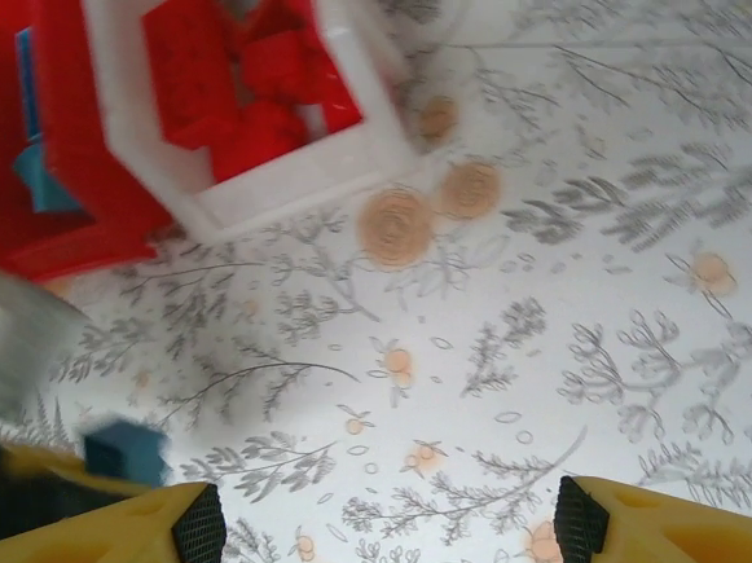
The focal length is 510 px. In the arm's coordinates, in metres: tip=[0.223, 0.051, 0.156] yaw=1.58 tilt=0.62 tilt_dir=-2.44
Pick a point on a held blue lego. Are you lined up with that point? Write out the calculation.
Held blue lego: at (127, 451)
Where the gripper would land if it went straight down: (521, 395)
Gap right in the image ≈ -0.145 m
Gap up in the image ≈ -0.017 m
Image right, in the arm's axes = (cos(yaw), sin(yaw)) = (cos(1.58), sin(1.58)) = (-0.009, 1.000)
Image up, in the arm's axes = (-sin(yaw), cos(yaw)) = (-1.000, -0.009)
Move = gap right × image right + gap up × image up = -0.145 × (-0.009, 1.000) + (-0.017) × (-1.000, -0.009) = (0.018, -0.145) m
Goal = tip + move = (0.223, 0.051) + (0.018, -0.145) = (0.241, -0.094) m
Distance to move = √(0.018² + (-0.145)²) = 0.146 m
Lined up (within 0.02 m)? 0.146 ≥ 0.02, so no
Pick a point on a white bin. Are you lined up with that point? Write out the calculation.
White bin: at (289, 175)
Where the gripper would land if it went straight down: (521, 395)
Gap right in the image ≈ -0.092 m
Gap up in the image ≈ 0.101 m
Image right, in the arm's axes = (cos(yaw), sin(yaw)) = (cos(1.58), sin(1.58)) = (-0.009, 1.000)
Image up, in the arm's axes = (-sin(yaw), cos(yaw)) = (-1.000, -0.009)
Move = gap right × image right + gap up × image up = -0.092 × (-0.009, 1.000) + 0.101 × (-1.000, -0.009) = (-0.100, -0.093) m
Goal = tip + move = (0.223, 0.051) + (-0.100, -0.093) = (0.123, -0.042) m
Distance to move = √((-0.100)² + (-0.093)²) = 0.137 m
Lined up (within 0.02 m)? 0.137 ≥ 0.02, so no
